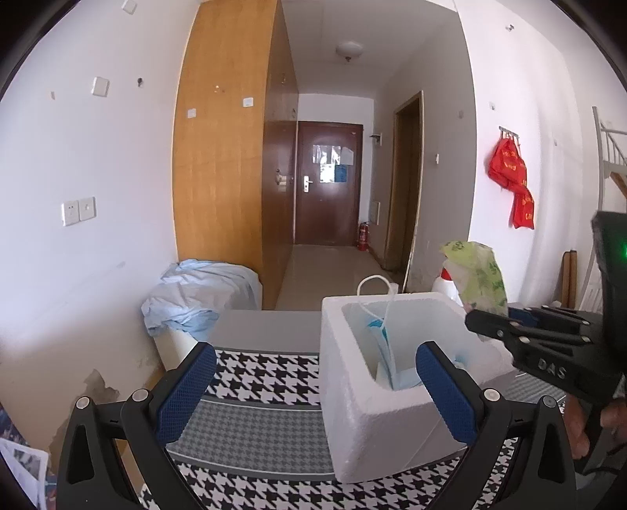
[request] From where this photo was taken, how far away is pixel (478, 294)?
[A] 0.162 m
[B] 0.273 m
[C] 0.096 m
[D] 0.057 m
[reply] [A]
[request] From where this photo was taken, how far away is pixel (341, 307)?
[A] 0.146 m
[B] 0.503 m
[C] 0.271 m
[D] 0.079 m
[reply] [C]
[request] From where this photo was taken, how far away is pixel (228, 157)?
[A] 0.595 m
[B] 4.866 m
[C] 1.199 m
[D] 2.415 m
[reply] [C]
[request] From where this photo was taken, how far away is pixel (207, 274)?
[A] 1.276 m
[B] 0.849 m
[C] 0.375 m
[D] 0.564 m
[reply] [A]
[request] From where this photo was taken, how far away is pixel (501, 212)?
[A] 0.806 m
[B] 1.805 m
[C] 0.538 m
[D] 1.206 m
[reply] [D]
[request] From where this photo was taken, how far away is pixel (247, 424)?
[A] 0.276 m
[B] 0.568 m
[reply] [A]
